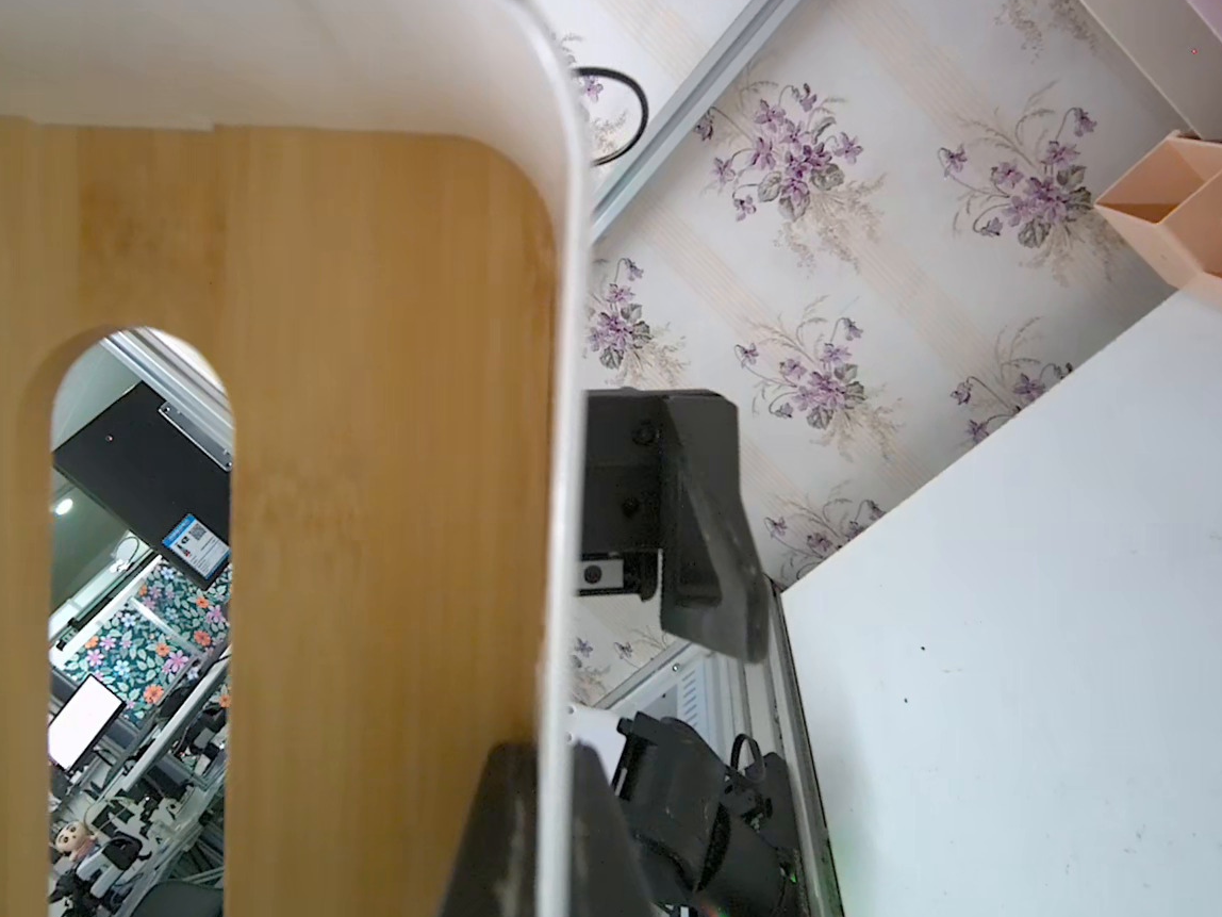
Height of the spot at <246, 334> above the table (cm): 43.5
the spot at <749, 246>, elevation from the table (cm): 25.4
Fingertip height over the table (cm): 36.8
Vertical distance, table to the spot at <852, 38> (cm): 31.0
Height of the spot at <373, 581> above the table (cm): 39.9
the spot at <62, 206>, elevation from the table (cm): 46.6
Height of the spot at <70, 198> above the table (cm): 46.6
